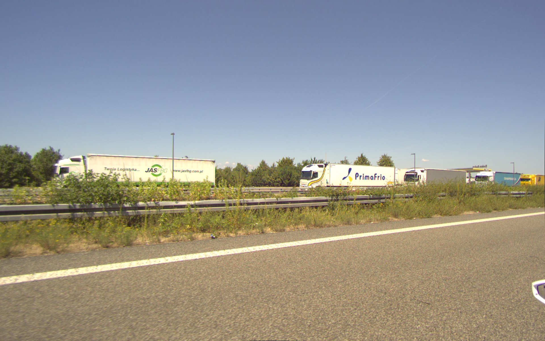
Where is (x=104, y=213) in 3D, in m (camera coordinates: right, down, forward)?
(-3.87, 0.90, 6.37)

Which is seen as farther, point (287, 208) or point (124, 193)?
point (287, 208)

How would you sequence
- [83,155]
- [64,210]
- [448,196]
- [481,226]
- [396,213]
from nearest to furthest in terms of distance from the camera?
[64,210] < [481,226] < [396,213] < [448,196] < [83,155]

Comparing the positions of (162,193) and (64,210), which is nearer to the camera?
(64,210)

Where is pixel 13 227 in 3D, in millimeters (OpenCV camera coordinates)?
(-4862, 988, 5208)

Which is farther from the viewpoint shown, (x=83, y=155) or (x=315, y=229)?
(x=83, y=155)

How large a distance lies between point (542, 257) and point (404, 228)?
9.57 feet

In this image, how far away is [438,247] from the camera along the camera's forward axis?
5824 mm

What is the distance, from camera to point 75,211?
615 centimetres

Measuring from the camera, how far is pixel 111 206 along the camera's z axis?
6.50 meters

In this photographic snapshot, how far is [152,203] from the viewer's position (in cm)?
685

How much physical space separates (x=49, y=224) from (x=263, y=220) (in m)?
4.59

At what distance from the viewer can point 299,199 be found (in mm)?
9198

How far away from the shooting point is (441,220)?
9186 mm

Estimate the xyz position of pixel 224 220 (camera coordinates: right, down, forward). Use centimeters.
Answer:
(-131, 120, 727)

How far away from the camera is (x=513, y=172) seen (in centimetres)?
6720

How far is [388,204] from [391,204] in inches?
23.0

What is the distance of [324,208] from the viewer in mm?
9149

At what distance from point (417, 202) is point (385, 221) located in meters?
3.34

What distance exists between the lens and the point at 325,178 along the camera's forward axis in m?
37.5

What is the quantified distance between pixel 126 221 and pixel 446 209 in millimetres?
11485

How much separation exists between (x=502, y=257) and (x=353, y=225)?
3.51m

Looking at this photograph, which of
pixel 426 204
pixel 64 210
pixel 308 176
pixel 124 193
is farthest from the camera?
pixel 308 176
